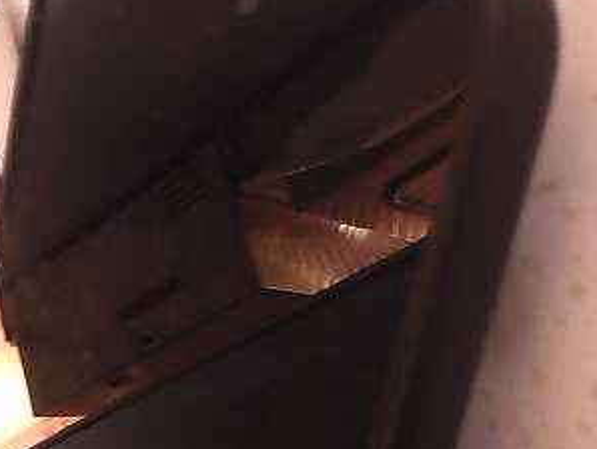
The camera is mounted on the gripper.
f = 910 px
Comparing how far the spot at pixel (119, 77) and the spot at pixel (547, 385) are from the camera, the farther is the spot at pixel (119, 77).
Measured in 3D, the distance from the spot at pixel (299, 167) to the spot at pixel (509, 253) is 23 mm.
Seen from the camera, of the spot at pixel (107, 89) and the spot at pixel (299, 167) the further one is the spot at pixel (107, 89).
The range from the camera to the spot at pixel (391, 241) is 86 mm.
